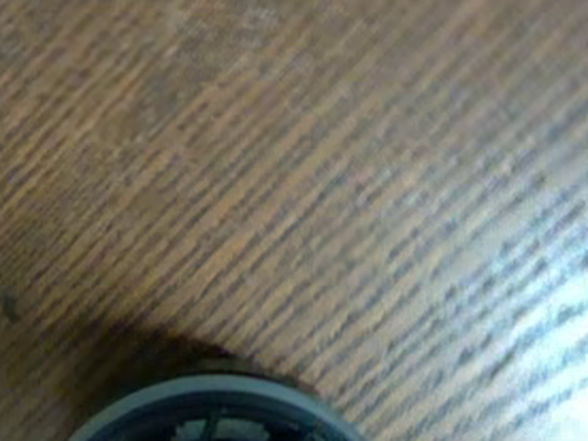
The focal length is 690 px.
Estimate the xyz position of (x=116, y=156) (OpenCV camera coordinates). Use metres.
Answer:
(-0.028, -0.010, 0.106)

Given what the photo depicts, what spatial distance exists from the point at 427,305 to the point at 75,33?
71 mm

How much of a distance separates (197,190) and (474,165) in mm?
44

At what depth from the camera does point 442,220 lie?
0.384ft

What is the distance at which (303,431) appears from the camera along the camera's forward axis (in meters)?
0.096

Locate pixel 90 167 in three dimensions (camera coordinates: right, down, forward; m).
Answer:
(-0.032, -0.008, 0.106)

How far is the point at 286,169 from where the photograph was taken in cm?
11.2

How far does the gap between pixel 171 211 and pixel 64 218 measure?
0.056 feet

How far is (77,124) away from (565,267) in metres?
0.082

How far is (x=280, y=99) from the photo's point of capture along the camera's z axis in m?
0.111

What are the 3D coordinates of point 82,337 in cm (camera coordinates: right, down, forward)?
(-3.4, 1.9, 10.7)

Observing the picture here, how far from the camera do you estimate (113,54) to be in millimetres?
106

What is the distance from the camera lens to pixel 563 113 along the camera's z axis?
12.0 cm

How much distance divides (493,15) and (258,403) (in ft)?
0.232

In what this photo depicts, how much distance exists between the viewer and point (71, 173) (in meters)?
0.105

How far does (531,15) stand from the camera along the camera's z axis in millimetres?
118

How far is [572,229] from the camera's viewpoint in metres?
0.121
